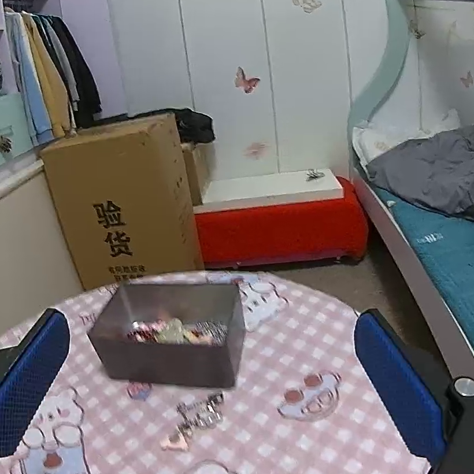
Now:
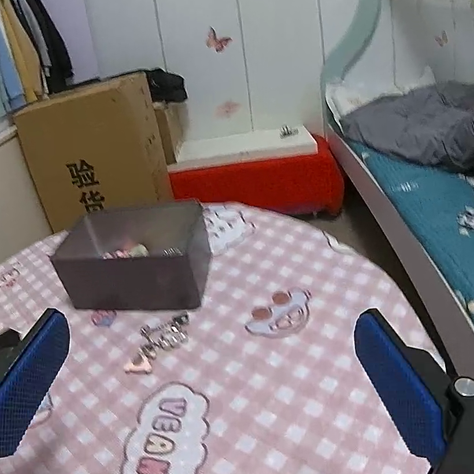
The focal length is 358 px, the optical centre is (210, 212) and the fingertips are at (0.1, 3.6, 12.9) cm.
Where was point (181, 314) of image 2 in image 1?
[216, 393]
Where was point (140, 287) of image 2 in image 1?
[177, 366]
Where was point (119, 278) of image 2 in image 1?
[156, 356]
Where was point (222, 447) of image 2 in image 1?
out of view
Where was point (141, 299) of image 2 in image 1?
[177, 376]
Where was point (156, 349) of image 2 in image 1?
[192, 428]
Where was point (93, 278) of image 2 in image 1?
[130, 354]
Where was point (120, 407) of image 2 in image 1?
out of view
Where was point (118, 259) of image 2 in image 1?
[157, 343]
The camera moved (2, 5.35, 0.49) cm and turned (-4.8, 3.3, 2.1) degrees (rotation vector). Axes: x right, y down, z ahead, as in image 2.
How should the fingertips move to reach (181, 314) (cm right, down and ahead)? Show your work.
Same point in image 1: (216, 393)
Lens distortion: too large to triangulate
Depth by eye ~ 32.6 cm
Right of the camera ~ -2.7 cm
Down from the camera ~ 9.6 cm
From the fingertips = (right, down, depth) - fingertips = (-2.7, 9.6, 32.6) - (0.1, 3.6, 12.9) = (-2.8, 6.0, 19.7) cm
Between the fingers? no
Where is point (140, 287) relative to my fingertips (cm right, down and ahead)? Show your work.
Same point in image 1: (177, 366)
Lens distortion: too large to triangulate
Depth by eye ~ 32.1 cm
Right of the camera ~ -6.5 cm
Down from the camera ~ 6.9 cm
From the fingertips = (right, down, depth) - fingertips = (-6.5, 6.9, 32.1) - (0.1, 3.6, 12.9) = (-6.6, 3.3, 19.2) cm
Between the fingers? no
